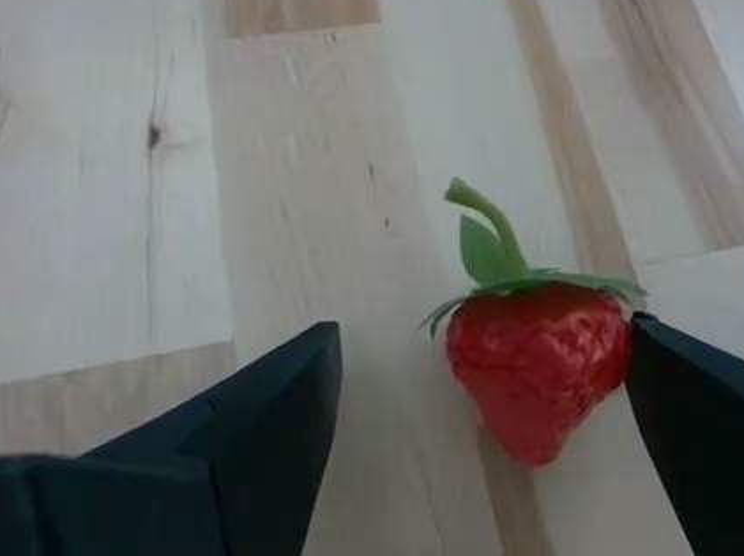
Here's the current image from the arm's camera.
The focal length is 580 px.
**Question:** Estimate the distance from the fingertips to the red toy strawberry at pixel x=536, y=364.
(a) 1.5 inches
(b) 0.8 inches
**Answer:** (b) 0.8 inches

